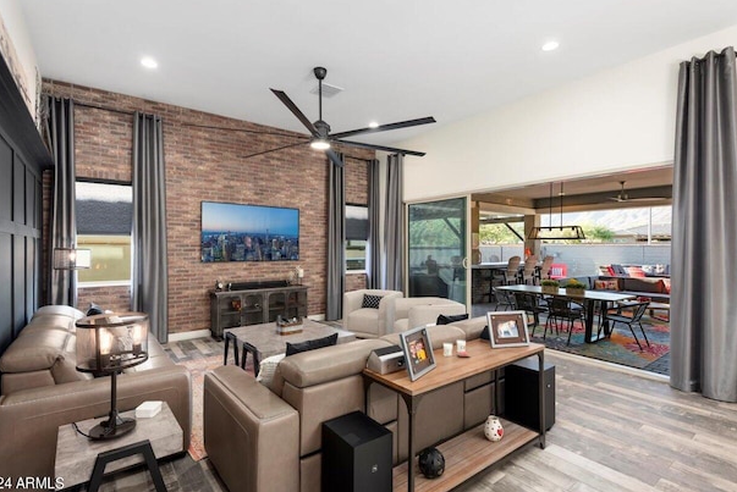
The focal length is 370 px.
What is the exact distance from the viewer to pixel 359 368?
205cm

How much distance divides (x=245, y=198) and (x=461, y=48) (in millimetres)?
3839

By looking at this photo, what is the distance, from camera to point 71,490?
6.90ft

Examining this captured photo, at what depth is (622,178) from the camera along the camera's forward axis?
23.9 ft

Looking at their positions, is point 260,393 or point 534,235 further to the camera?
point 534,235

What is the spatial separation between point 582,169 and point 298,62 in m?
3.46

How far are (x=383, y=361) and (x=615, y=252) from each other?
10.0 metres

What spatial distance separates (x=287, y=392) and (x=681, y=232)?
3.96 metres

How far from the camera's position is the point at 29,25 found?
10.8ft

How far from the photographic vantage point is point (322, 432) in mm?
1886

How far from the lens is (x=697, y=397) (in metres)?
3.43

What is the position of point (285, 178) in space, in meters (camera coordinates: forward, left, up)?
(6.31, 1.42, 1.15)

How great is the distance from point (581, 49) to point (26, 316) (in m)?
5.84

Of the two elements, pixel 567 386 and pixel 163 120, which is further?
pixel 163 120

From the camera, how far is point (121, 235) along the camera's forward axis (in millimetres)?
4897

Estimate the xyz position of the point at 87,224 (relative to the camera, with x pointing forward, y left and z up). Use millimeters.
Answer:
(4678, 3564, 278)

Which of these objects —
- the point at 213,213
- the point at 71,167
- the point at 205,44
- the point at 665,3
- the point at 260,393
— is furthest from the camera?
the point at 213,213

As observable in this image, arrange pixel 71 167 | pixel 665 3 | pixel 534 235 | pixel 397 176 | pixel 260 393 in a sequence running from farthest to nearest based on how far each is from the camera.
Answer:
1. pixel 534 235
2. pixel 397 176
3. pixel 71 167
4. pixel 665 3
5. pixel 260 393

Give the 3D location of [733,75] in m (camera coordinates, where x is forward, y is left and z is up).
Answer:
(3.30, -3.26, 1.52)

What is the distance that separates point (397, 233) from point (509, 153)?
261cm

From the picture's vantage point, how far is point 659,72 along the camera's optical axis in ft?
12.4

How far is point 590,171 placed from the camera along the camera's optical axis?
4297 millimetres
